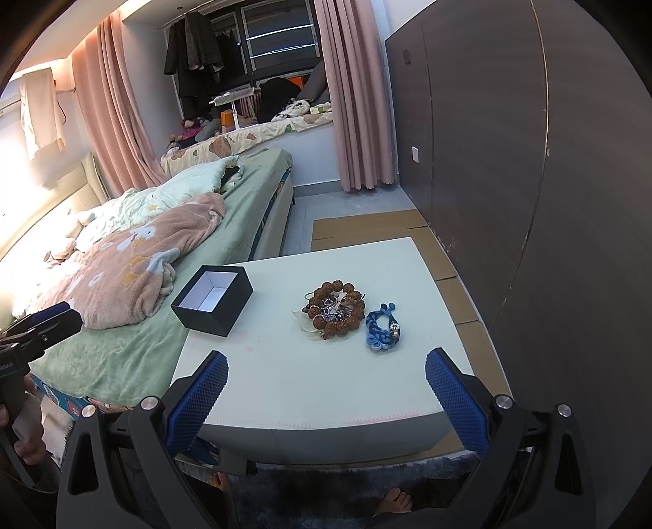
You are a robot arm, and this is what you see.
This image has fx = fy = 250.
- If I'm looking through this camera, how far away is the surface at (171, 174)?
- 175.3cm
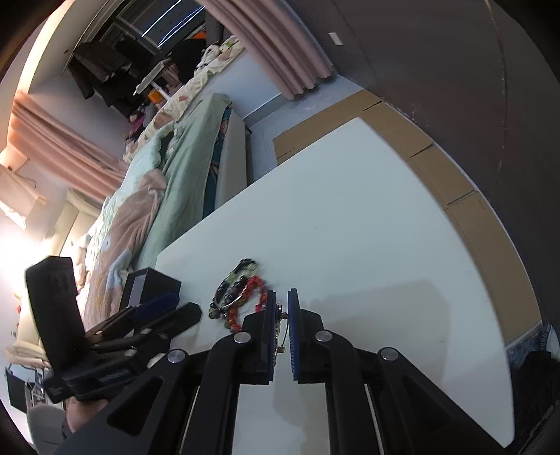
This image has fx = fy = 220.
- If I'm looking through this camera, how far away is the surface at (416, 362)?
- 10.2cm
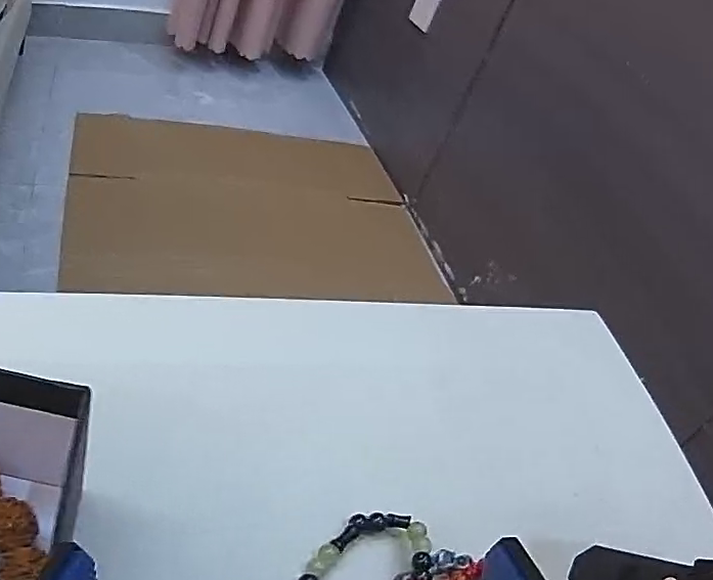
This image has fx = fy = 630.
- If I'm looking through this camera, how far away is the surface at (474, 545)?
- 24.6cm
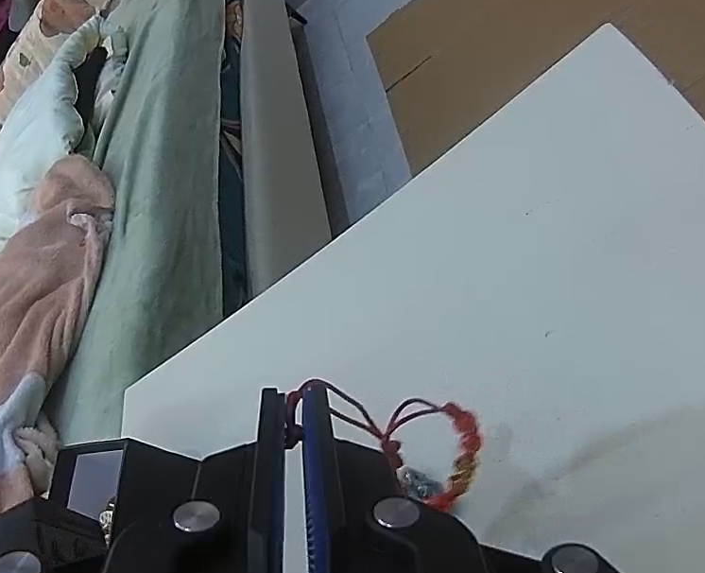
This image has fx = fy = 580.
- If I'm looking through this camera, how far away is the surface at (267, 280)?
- 73.1cm
